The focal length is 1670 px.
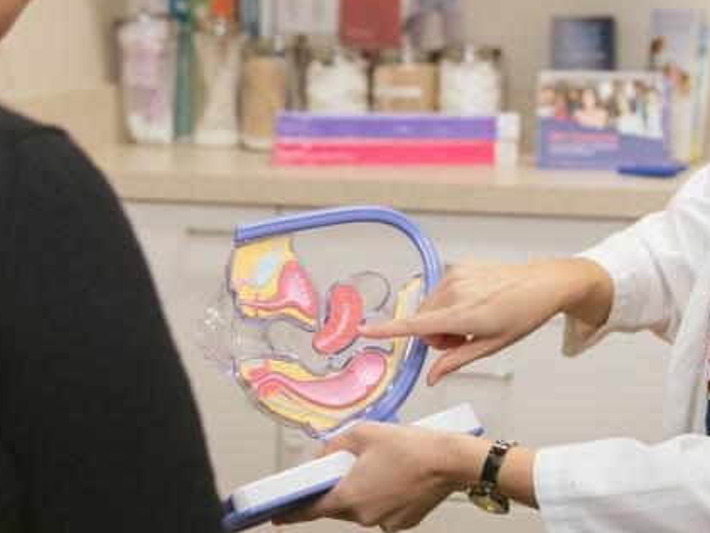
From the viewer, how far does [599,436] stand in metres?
2.47

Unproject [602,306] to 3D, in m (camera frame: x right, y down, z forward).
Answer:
(0.25, 0.04, 1.66)

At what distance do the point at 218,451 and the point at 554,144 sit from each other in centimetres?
72

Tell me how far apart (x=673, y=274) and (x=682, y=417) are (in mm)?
234

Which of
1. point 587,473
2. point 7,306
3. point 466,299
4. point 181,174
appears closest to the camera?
point 7,306

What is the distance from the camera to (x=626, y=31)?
2.90 meters

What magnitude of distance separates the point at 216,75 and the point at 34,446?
2.08 metres

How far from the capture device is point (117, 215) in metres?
0.91

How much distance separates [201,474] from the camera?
3.19ft

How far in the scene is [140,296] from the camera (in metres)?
0.92

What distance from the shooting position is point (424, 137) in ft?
8.80

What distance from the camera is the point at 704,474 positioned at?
48.6 inches

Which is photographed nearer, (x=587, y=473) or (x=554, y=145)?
(x=587, y=473)

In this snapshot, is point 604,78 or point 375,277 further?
point 604,78

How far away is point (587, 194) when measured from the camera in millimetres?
2420

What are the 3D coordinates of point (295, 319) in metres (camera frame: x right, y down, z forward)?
(-0.05, 0.04, 1.41)

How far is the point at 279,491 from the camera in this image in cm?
126

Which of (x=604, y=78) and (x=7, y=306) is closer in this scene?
(x=7, y=306)

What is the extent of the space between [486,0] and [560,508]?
1814 mm

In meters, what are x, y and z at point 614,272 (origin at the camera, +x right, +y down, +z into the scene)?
(0.26, 0.01, 1.66)

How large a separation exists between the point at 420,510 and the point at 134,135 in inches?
70.3

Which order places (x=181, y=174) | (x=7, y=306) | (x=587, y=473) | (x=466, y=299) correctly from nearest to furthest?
(x=7, y=306), (x=587, y=473), (x=466, y=299), (x=181, y=174)

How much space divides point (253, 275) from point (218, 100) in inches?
62.0
